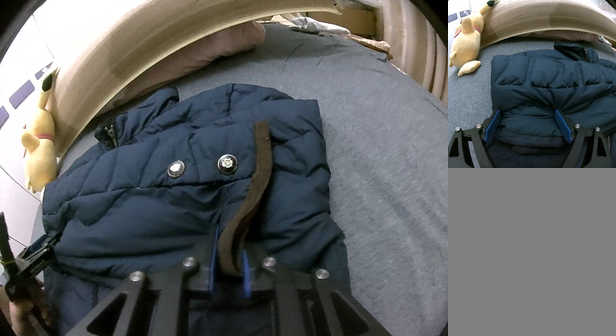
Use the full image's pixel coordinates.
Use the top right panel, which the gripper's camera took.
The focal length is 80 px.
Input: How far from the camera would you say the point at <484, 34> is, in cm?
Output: 33.4 cm
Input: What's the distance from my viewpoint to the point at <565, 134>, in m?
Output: 0.071 m
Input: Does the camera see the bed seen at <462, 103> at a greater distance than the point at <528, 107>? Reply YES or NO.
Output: YES
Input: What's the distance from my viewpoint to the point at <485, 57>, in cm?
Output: 28.5 cm
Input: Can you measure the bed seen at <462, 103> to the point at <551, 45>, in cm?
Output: 38.8 cm
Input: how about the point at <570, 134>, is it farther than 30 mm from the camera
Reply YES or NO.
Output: YES
